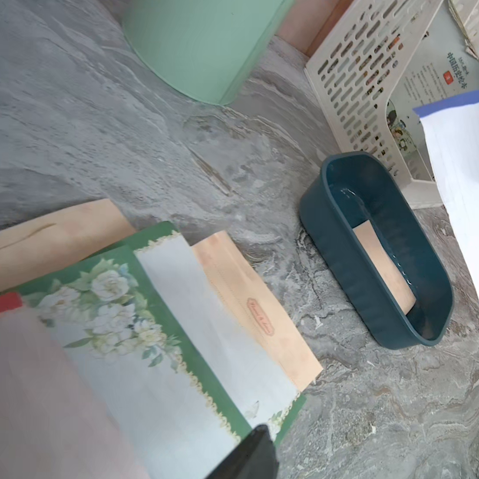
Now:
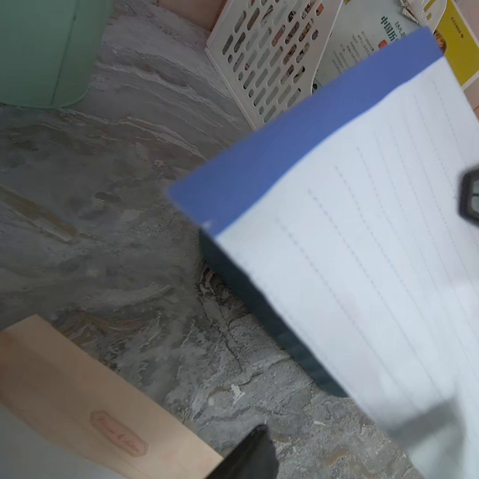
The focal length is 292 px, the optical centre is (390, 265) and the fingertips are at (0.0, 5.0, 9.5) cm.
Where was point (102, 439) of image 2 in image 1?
[251, 317]
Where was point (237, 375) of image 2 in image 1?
[318, 310]
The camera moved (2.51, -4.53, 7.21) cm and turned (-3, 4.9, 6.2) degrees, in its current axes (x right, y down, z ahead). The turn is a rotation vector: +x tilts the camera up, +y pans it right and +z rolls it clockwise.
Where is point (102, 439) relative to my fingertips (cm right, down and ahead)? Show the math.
In image 1: (251, 317)
Lens distortion: small
With the camera's turn undone = (251, 317) rotated by (3, -4.9, -6.2) degrees = (227, 320)
Disparity in x = 227 - 102 = 125 px
Pixels from centre = 227 - 390 = -163 px
Depth = (focal length * move right - pixels from centre * move ahead) / disparity = (292 * 2.51 - (-163) * 7.21) / 125 = (732.92 - (-1175.23)) / 125 = 1908.15 / 125 = 15.3 cm
Right of the camera ~ -15.2 cm
Down from the camera ~ 8.5 cm
From the fingertips = (right, down, depth) - fingertips = (-15.2, 8.5, 15.3) - (0.0, 5.0, 9.5) = (-15.2, 3.5, 5.8) cm
Is that point where the fingertips would close? no
